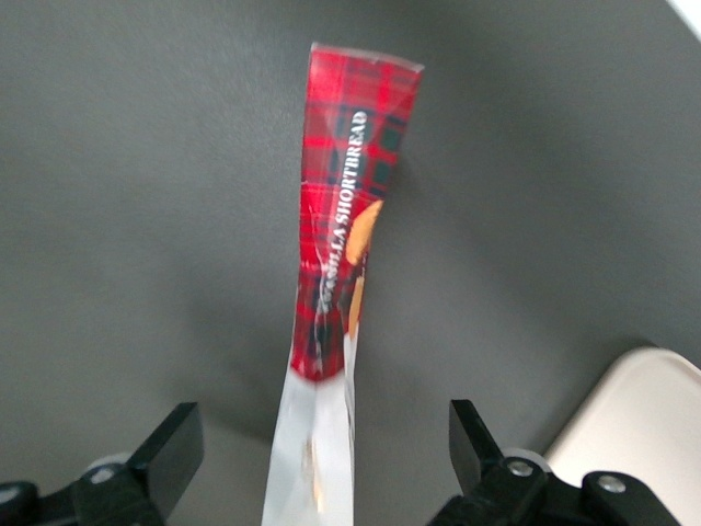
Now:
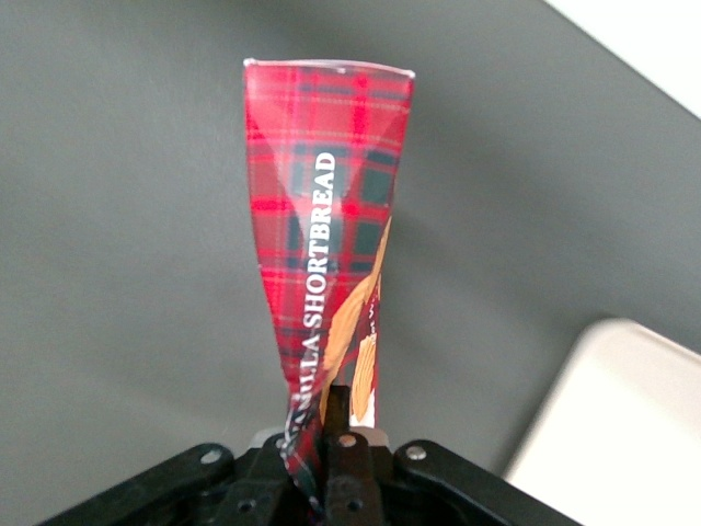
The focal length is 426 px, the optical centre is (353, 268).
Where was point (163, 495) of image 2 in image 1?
on the gripper
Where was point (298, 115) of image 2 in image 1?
moved
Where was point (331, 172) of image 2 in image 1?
moved
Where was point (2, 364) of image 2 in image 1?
out of view
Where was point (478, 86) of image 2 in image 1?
[544, 48]
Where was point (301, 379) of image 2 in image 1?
moved
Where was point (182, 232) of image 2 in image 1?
[166, 156]
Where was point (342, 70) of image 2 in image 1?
moved
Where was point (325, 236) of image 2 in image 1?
moved
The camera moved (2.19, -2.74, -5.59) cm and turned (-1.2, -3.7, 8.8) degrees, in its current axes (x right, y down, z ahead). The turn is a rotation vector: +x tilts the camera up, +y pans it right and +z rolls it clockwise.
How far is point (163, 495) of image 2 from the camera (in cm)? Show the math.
Same point in image 1: it moves with the camera, so can't triangulate
Depth by eye ≈ 9.4 cm
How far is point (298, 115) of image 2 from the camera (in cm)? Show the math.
Same point in image 1: it moved, so can't triangulate
Depth by eye ≈ 8.9 cm
